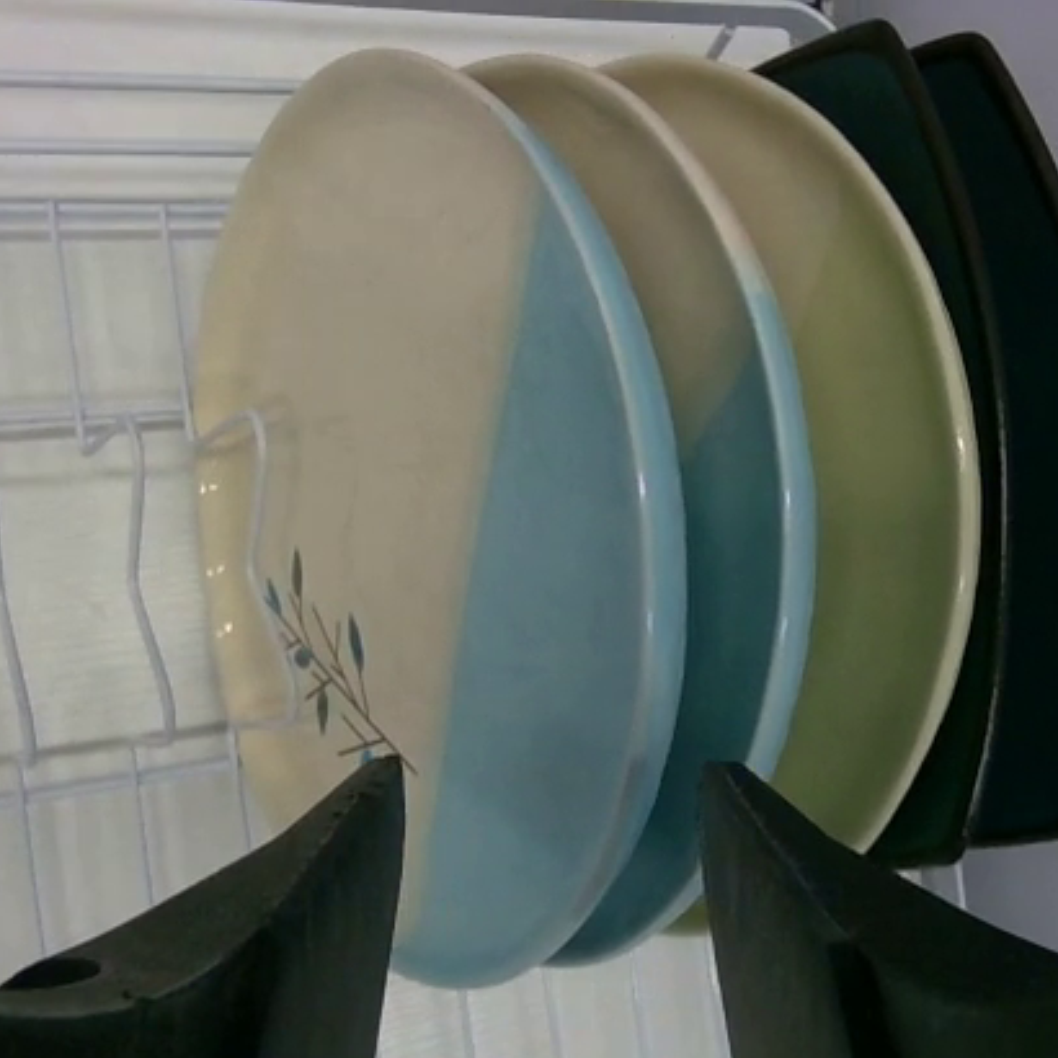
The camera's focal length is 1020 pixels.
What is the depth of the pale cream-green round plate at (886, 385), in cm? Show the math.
Actual span ≈ 14.1 cm
Edges: (749, 73), (915, 771)
Span in the image = √((915 - 749)² + (771 - 73)²) = 717 px
Distance from the camera = focal length · actual span / span in the image = 1020 · 14.1 / 717 = 20.1 cm
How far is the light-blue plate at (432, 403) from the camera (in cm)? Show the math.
Actual span ≈ 19.0 cm
Edges: (419, 57), (464, 983)
Span in the image = √((464 - 419)² + (983 - 57)²) = 927 px
Distance from the camera = focal length · actual span / span in the image = 1020 · 19.0 / 927 = 20.9 cm
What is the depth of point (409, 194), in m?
0.21
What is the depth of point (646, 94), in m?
0.22
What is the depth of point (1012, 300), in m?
0.20
